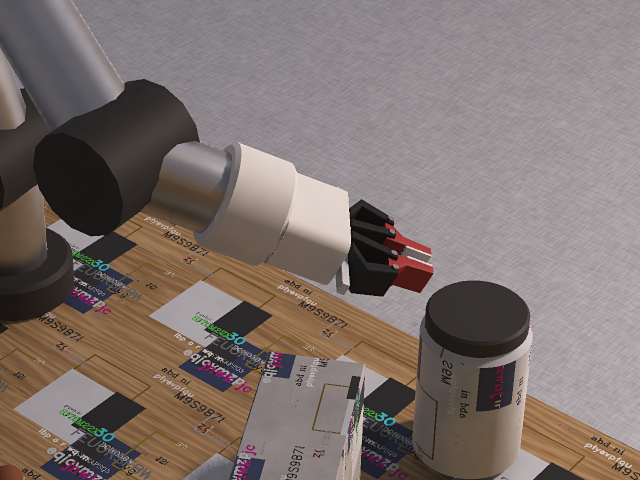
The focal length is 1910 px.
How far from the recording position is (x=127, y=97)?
4.113ft

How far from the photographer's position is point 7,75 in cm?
150.3

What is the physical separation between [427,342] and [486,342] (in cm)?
4.9

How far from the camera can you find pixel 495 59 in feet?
10.840

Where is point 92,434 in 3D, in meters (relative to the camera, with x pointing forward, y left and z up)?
(1.475, 0.176, -0.150)

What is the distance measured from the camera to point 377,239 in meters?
1.322

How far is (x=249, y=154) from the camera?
1.268 meters

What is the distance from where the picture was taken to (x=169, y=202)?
1.252 metres

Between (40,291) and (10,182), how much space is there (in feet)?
0.376

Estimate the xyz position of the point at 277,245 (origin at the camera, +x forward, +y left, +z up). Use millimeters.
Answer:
(1269, 28, -4)

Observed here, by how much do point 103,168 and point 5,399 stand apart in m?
0.358

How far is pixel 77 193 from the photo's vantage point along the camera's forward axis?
1240 mm

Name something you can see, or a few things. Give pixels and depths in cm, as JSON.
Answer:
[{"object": "jar", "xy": [472, 379], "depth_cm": 137.7}]

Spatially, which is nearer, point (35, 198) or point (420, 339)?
point (420, 339)

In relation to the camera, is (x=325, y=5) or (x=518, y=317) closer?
(x=518, y=317)

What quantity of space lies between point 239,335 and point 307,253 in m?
0.316

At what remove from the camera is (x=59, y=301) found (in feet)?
5.234

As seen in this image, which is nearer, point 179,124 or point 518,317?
point 179,124
